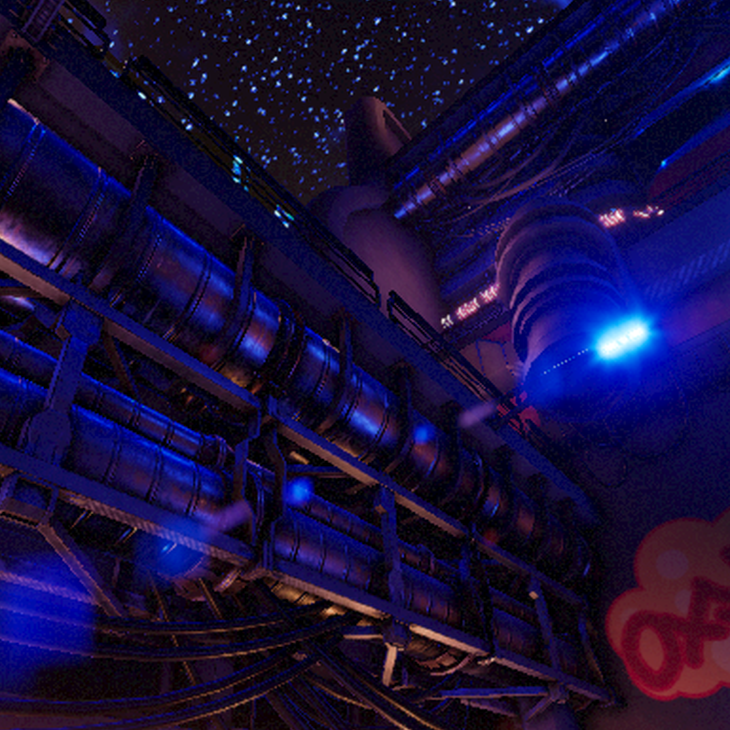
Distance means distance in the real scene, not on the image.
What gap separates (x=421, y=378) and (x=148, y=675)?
7.03 m

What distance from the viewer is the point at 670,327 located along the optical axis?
19703 mm

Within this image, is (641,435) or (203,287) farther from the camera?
(641,435)

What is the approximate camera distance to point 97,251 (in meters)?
6.87

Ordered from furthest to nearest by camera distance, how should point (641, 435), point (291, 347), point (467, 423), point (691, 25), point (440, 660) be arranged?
point (691, 25)
point (641, 435)
point (467, 423)
point (440, 660)
point (291, 347)

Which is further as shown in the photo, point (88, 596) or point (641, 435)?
point (641, 435)

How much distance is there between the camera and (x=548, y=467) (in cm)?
1399

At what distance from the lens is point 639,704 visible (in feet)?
41.1

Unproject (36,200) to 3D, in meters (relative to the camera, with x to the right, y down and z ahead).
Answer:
(-3.31, -1.61, 6.49)

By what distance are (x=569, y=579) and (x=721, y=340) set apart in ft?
23.9

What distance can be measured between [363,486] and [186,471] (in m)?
3.78

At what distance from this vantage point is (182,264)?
753 centimetres

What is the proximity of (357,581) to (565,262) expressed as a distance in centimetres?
1118

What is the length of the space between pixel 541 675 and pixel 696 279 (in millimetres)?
14502

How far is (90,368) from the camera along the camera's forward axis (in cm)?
954

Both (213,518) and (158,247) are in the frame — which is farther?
(158,247)

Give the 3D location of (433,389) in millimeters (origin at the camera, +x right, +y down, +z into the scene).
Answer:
(1254, 513, 11160)

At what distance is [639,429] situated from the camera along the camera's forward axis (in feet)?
53.2

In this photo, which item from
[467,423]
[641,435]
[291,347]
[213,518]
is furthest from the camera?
[641,435]

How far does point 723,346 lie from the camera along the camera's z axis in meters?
15.6

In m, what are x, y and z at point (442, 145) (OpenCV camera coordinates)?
(4.80, -13.13, 39.87)

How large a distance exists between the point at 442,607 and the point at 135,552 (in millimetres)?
5186

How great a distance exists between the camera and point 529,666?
10057 mm
